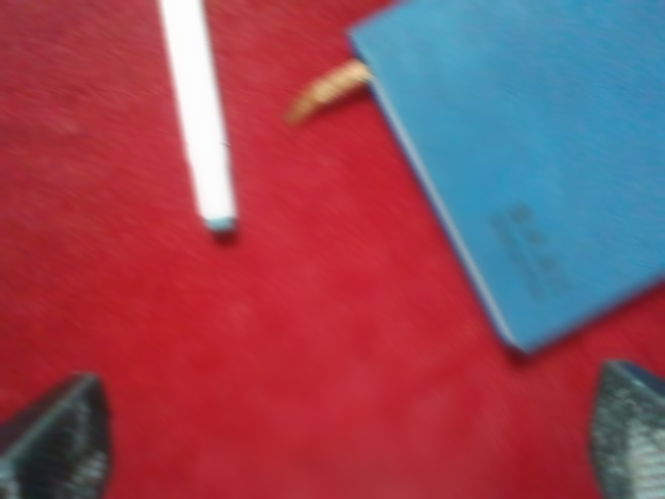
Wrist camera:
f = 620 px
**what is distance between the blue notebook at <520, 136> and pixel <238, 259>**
About 13.4 centimeters

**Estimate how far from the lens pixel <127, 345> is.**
About 28.0 centimeters

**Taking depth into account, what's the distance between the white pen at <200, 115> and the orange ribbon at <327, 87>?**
About 5.8 centimeters

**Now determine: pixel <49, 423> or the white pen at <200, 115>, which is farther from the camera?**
The white pen at <200, 115>

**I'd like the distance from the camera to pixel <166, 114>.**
About 28.9 centimeters

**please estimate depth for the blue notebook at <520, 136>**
About 26.7 centimeters

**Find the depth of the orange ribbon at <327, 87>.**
About 28.1 centimeters

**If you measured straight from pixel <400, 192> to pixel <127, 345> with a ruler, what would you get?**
About 14.1 centimeters

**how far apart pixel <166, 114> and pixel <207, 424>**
About 14.1 centimeters

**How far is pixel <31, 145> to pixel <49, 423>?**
About 22.4 centimeters

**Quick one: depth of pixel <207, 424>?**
About 27.9 centimeters

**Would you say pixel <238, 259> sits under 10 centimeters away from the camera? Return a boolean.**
False

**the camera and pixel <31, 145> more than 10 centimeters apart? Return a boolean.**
True

